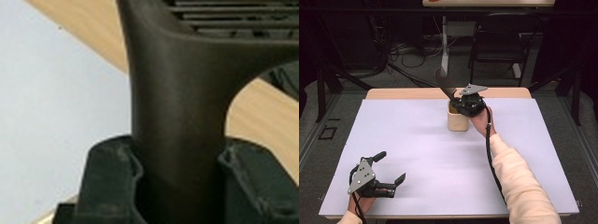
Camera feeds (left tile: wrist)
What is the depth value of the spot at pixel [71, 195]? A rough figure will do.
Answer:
255mm.
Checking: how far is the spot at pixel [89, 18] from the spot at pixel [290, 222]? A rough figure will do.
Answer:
367mm.
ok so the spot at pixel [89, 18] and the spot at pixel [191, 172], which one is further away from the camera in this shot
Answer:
The spot at pixel [89, 18].
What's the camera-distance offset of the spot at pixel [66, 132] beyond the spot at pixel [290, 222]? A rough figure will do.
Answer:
222mm.
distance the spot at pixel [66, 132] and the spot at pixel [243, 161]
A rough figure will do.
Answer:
217mm.
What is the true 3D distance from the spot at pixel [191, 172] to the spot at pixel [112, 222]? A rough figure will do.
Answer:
18mm.
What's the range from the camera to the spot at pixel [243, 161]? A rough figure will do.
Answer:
83mm.
